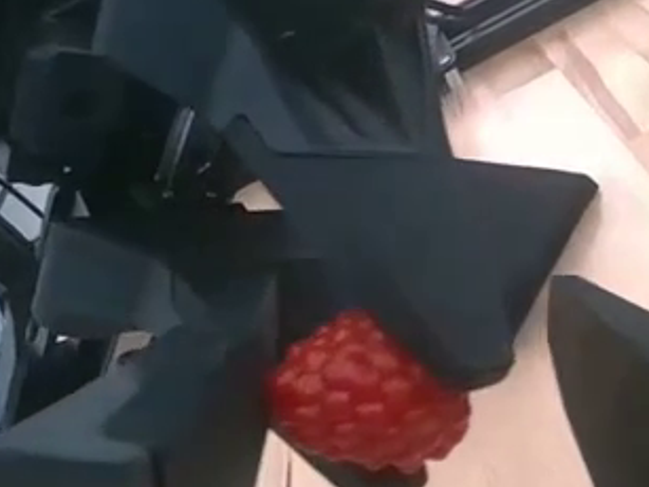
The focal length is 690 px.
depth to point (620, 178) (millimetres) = 372
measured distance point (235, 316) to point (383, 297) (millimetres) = 20
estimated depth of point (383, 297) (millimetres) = 94
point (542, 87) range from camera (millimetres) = 463
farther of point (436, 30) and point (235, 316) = point (436, 30)
